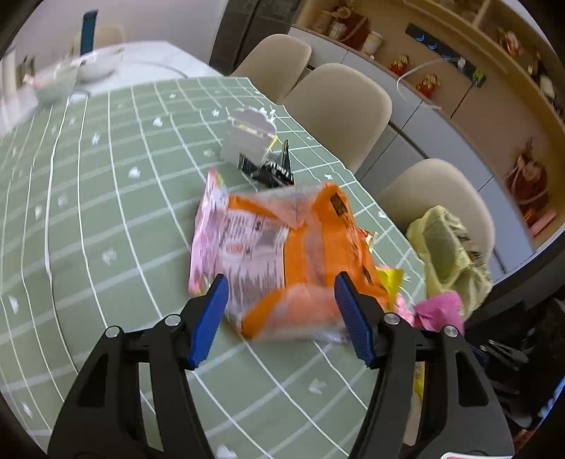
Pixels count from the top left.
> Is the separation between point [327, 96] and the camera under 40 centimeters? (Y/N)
N.
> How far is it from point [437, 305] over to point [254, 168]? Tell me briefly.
Between point [437, 305] and point [254, 168], the distance is 25.2 centimeters.
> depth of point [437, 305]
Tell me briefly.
The depth of point [437, 305] is 15.5 centimeters.
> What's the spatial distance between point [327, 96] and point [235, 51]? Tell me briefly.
A string stretched from point [327, 96] to point [235, 51] would measure 104.0 centimeters.
